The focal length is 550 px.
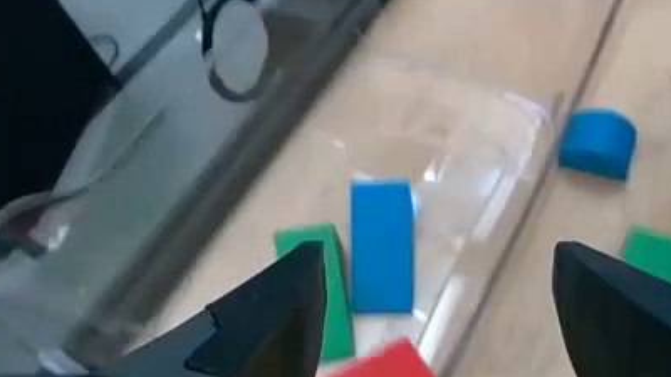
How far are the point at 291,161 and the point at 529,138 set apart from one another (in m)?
0.140

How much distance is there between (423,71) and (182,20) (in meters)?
1.551

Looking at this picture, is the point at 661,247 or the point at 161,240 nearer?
the point at 661,247

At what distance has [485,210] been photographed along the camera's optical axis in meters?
0.286

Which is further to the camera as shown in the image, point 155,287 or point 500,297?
point 155,287

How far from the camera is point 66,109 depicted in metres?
1.475

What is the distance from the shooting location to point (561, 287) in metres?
0.099

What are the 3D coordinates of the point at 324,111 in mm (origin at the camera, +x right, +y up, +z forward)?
(-6, 49, 343)

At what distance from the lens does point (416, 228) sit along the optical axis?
0.288 metres

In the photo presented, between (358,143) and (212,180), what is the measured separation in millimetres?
86

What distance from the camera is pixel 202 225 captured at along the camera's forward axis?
0.303 m

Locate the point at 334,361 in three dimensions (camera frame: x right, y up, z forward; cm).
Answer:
(0.0, -8.2, 25.9)

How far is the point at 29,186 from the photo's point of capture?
1377 mm

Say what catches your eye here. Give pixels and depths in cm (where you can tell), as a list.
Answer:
- blue block [383,243]: 26.8 cm
- green block [336,314]

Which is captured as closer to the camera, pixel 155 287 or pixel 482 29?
pixel 155 287

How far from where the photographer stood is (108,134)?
152.5 centimetres

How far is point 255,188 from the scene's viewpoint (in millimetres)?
323

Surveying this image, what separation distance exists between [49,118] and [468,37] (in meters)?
1.337
